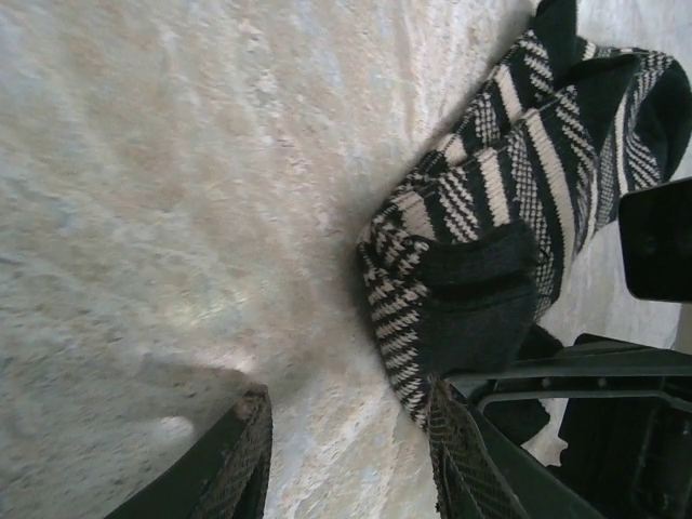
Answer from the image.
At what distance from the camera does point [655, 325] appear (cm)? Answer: Point [655, 325] sits about 36.1 cm away.
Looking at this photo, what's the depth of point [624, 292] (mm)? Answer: I'd estimate 290 mm.
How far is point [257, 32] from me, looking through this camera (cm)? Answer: It's 9.2 cm away.
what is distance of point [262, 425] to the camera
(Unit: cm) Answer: Estimated at 8.8 cm.
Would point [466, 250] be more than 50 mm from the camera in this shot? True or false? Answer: True
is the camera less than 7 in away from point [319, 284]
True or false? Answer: True
